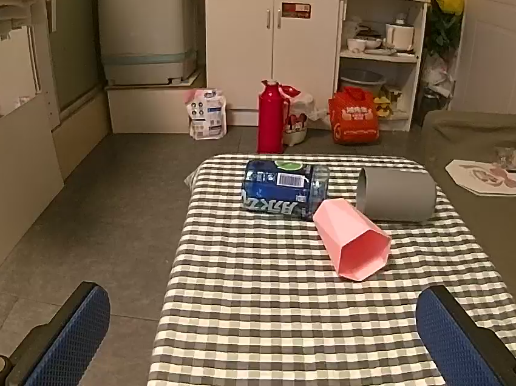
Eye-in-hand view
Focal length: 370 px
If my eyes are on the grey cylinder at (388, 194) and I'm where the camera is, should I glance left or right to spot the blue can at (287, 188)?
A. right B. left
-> B.
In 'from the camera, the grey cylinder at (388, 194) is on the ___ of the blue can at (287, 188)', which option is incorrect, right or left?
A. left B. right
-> A.
